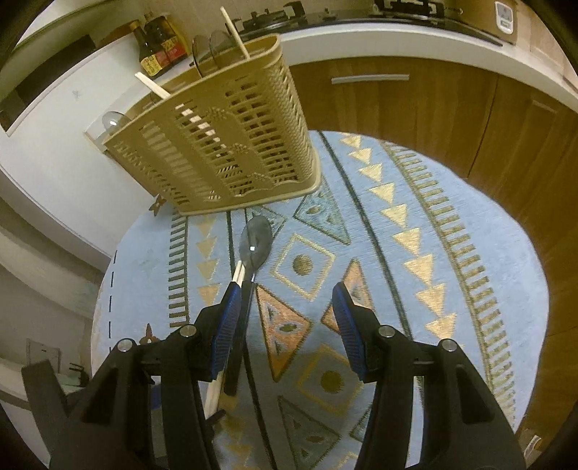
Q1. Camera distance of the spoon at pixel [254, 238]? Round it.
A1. 22 centimeters

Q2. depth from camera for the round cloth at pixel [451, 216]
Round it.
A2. 17 centimeters

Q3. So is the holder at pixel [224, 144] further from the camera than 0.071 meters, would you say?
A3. yes

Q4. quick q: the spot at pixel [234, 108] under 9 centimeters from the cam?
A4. no

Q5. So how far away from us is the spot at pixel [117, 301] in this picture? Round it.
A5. 25 centimeters

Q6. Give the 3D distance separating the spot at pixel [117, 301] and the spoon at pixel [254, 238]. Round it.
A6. 24 centimeters

